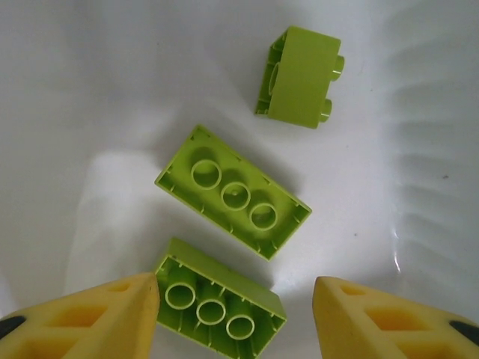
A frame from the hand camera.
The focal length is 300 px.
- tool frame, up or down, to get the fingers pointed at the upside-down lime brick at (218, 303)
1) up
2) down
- 2
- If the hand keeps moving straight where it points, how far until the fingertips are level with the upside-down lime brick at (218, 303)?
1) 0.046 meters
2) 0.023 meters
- 2
